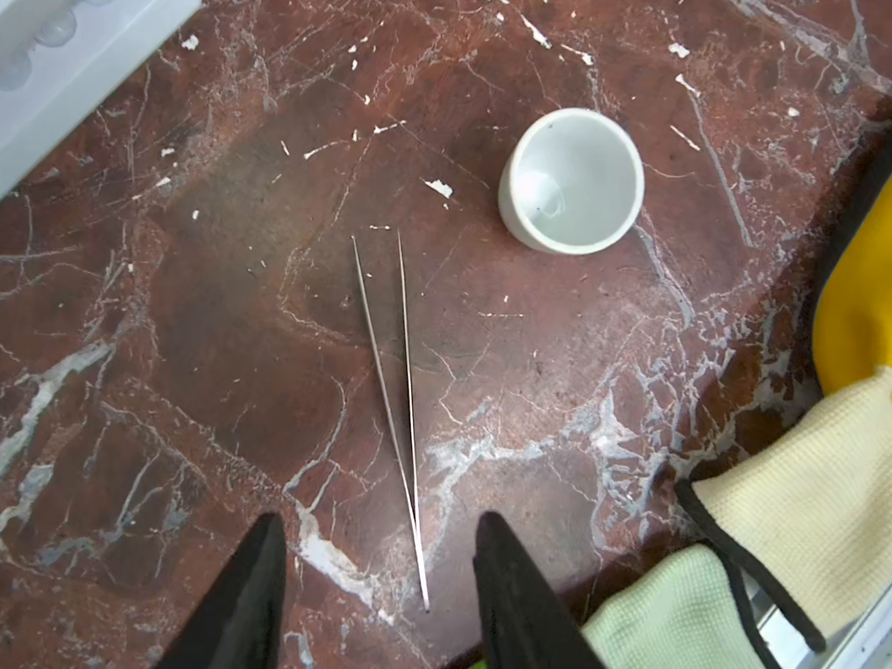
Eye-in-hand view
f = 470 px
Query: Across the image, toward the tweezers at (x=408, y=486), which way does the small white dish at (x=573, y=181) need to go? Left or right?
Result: Left.
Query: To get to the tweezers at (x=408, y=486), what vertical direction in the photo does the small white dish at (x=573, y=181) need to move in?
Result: Down.
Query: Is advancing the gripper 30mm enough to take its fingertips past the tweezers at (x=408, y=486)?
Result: No.
